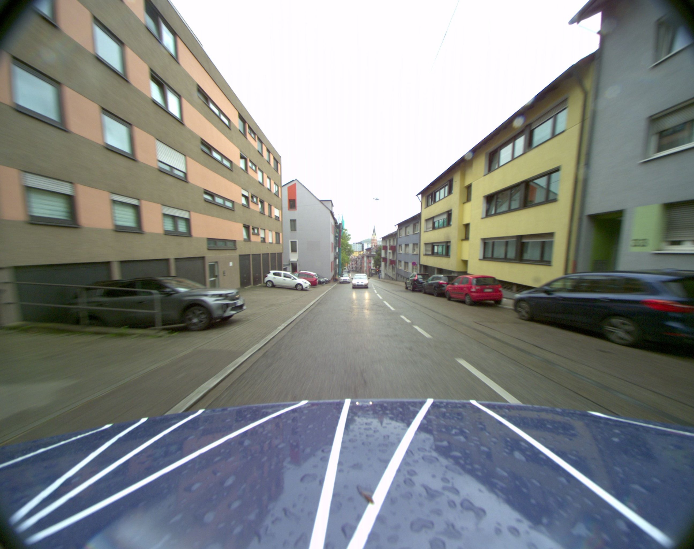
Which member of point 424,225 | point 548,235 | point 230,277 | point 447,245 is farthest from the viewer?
point 424,225

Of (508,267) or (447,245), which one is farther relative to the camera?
(447,245)

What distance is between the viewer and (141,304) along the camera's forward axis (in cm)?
636

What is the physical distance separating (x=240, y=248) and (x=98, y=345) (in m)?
13.4

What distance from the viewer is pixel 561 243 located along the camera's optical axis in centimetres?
1011

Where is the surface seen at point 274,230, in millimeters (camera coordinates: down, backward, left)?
(-5131, -26615, 8037)

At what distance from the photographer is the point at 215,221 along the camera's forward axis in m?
14.7

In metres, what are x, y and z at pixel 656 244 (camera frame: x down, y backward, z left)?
(-0.95, -7.05, -8.92)

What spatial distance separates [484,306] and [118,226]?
15.2m

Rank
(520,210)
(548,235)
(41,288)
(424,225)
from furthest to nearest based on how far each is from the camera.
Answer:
1. (424,225)
2. (520,210)
3. (548,235)
4. (41,288)

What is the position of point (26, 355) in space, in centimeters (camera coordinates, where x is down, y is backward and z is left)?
(150, -468, 619)

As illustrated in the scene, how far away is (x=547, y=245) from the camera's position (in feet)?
37.2

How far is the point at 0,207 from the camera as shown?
5.63 m

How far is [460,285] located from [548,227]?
4442 millimetres

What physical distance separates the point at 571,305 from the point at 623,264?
3.68 m

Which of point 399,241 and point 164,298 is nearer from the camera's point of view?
point 164,298

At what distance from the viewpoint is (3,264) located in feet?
18.5

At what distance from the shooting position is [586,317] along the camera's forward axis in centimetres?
586

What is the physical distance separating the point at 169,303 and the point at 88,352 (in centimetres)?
176

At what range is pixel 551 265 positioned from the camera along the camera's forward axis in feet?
34.9

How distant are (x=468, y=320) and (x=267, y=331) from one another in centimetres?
1749

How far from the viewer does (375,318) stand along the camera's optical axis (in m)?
8.65

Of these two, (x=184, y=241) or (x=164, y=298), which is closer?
(x=164, y=298)
